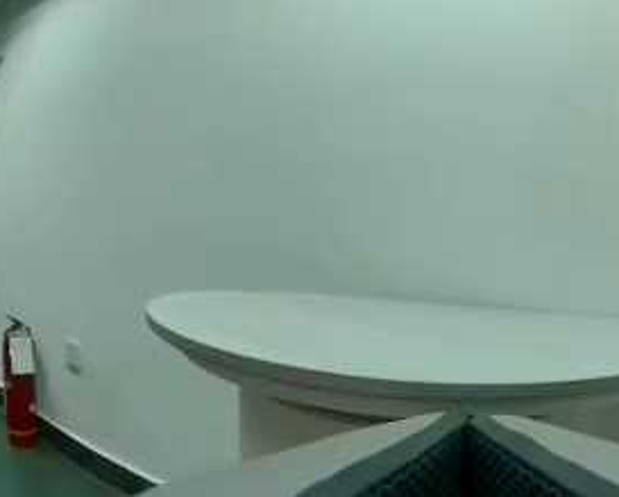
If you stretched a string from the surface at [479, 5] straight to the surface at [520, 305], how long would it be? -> 85.2 centimetres
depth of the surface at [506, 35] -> 72.8 centimetres
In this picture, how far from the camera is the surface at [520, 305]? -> 63.9 centimetres
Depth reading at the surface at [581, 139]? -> 61.6 centimetres
